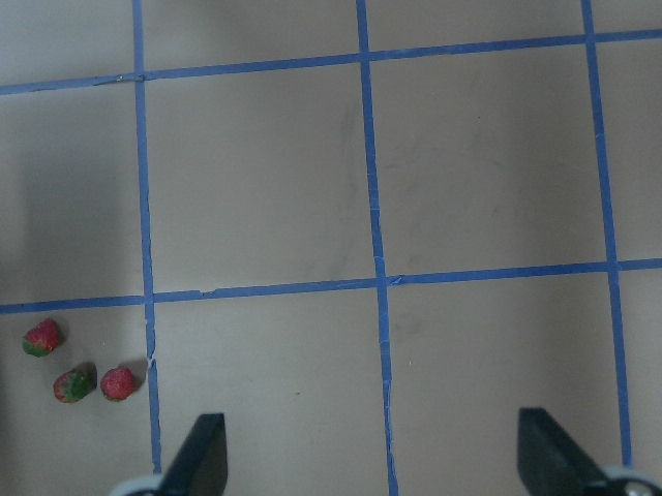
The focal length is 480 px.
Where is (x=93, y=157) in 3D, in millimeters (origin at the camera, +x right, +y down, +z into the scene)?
(-254, -98, 509)

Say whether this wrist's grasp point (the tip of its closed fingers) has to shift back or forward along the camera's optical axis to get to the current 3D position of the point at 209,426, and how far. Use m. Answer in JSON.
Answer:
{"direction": "back", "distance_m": 0.025}

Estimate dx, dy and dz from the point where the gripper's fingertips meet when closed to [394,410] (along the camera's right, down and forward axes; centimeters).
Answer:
(5.1, 10.6, 32.8)

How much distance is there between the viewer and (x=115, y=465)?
0.50 m

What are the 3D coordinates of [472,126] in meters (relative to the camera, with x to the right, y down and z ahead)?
(0.145, -0.128, 0.497)

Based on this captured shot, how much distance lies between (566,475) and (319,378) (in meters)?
0.39

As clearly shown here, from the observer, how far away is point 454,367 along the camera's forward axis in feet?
1.60

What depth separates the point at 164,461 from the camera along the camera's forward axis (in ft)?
1.62

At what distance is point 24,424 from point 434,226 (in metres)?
0.48

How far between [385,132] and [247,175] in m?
0.15

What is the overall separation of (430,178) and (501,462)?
29.7 cm

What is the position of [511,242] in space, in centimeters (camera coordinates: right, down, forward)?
(18.3, -0.8, 49.1)

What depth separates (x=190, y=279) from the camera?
0.50 metres

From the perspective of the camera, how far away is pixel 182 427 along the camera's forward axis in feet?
1.63

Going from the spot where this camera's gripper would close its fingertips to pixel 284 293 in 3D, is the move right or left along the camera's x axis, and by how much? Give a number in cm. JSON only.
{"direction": "left", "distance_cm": 6.1}

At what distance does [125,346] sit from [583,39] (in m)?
0.57

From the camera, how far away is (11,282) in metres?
0.51

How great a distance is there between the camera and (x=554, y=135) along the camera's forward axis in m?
0.49

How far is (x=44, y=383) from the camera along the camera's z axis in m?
0.50

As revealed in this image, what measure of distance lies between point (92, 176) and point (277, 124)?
0.20m

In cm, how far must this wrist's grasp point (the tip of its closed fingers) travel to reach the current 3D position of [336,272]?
33.7

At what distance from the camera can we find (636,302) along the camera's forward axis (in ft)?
1.59
